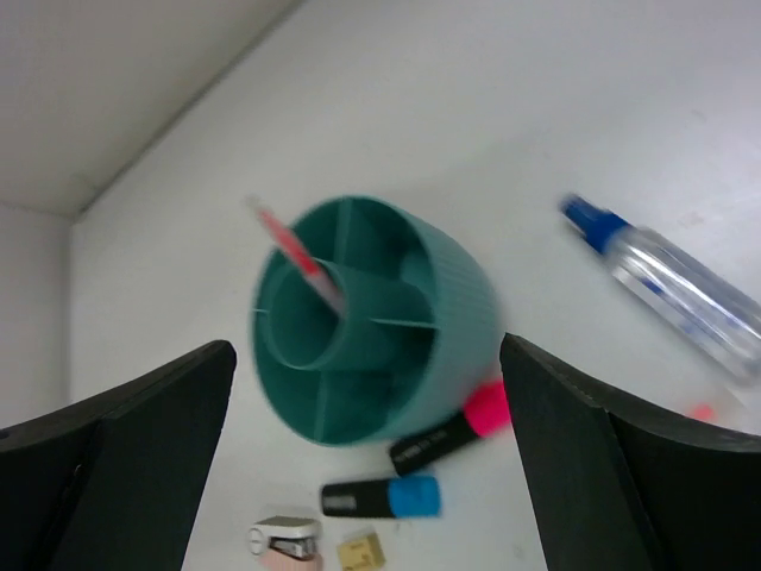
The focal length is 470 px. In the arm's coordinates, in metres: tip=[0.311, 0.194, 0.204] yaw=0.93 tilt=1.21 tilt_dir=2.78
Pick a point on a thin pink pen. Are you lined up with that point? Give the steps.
Thin pink pen: pixel (283, 237)
Where the gripper would land if lowered straight down: (552, 374)
Error right in the picture ≈ -0.081 m
Error up in the picture ≈ 0.067 m
Picture right, in the arm's axes = (cos(yaw), sin(yaw)) = (cos(0.93), sin(0.93)) = (0.598, 0.802)
Picture up, in the arm's axes = (-sin(yaw), cos(yaw)) = (-0.802, 0.598)
Move = error right × picture right + error up × picture up = -0.081 × (0.598, 0.802) + 0.067 × (-0.802, 0.598) = (-0.102, -0.025) m
New position = tip + move = (0.311, 0.194) + (-0.102, -0.025) = (0.209, 0.169) m
Length of the move = √((-0.102)² + (-0.025)²) = 0.105 m
Lined up (within 0.02 m)? 0.105 ≥ 0.02, so no
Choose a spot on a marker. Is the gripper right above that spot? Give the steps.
Marker: pixel (413, 496)
Where the gripper would land if lowered straight down: (552, 374)
Error right in the picture ≈ -0.094 m
Error up in the picture ≈ -0.076 m
Picture right, in the arm's axes = (cos(yaw), sin(yaw)) = (cos(0.93), sin(0.93)) = (0.598, 0.802)
Picture up, in the arm's axes = (-sin(yaw), cos(yaw)) = (-0.802, 0.598)
Move = error right × picture right + error up × picture up = -0.094 × (0.598, 0.802) + (-0.076) × (-0.802, 0.598) = (0.005, -0.121) m
New position = tip + move = (0.311, 0.194) + (0.005, -0.121) = (0.316, 0.073) m
Length of the move = √(0.005² + (-0.121)²) = 0.121 m
Lined up (within 0.02 m)? 0.121 ≥ 0.02, so no
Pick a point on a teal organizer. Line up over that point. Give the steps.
Teal organizer: pixel (378, 374)
Where the gripper would land if lowered straight down: (552, 374)
Error right in the picture ≈ -0.093 m
Error up in the picture ≈ 0.003 m
Picture right, in the arm's axes = (cos(yaw), sin(yaw)) = (cos(0.93), sin(0.93)) = (0.598, 0.802)
Picture up, in the arm's axes = (-sin(yaw), cos(yaw)) = (-0.802, 0.598)
Move = error right × picture right + error up × picture up = -0.093 × (0.598, 0.802) + 0.003 × (-0.802, 0.598) = (-0.058, -0.073) m
New position = tip + move = (0.311, 0.194) + (-0.058, -0.073) = (0.253, 0.121) m
Length of the move = √((-0.058)² + (-0.073)²) = 0.093 m
Lined up before the move (within 0.02 m)? 0.093 ≥ 0.02, so no
